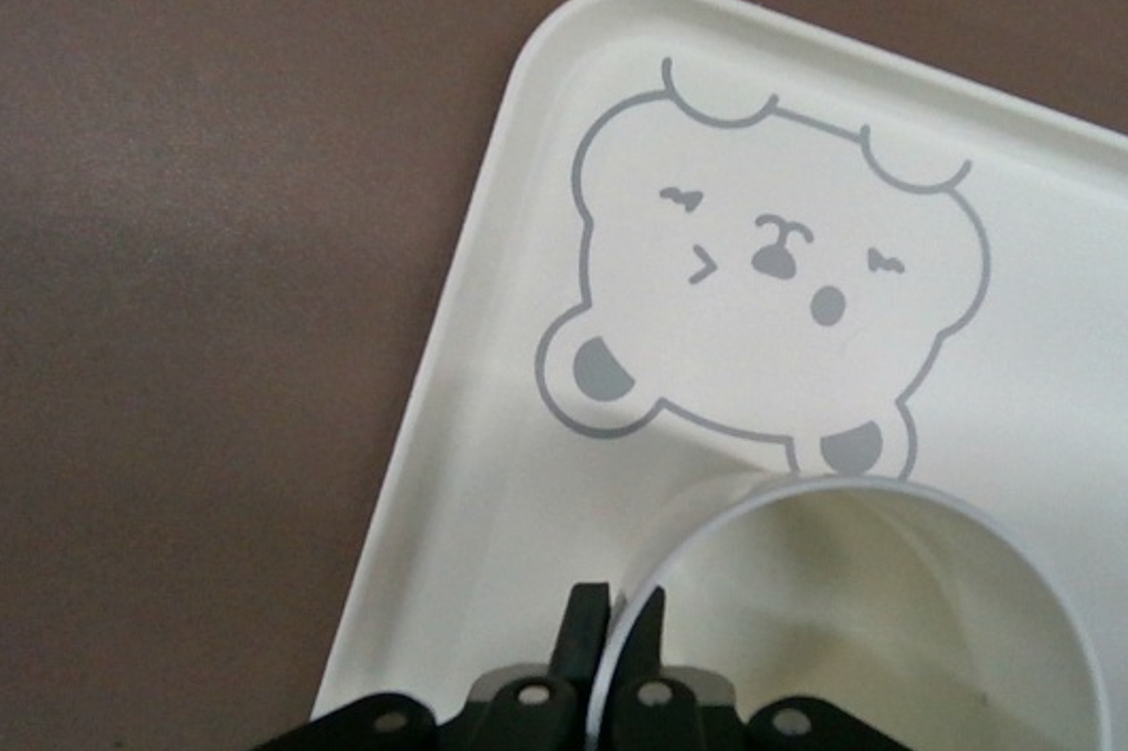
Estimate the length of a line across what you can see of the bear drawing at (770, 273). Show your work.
Actual size ~ 9.7 cm
Edge pixels: (578, 237), (973, 312)
Size in the image = sqrt((973 - 578)**2 + (312 - 237)**2) = 402 px
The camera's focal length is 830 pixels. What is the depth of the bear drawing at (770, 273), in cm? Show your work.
Distance from the camera = focal length * actual size / size in the image = 830 * 9.7 / 402 = 20.0 cm
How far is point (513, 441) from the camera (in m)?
0.19
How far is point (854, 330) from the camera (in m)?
0.20
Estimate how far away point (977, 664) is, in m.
0.16
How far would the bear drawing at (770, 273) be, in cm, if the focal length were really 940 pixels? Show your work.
Distance from the camera = focal length * actual size / size in the image = 940 * 9.7 / 402 = 22.7 cm
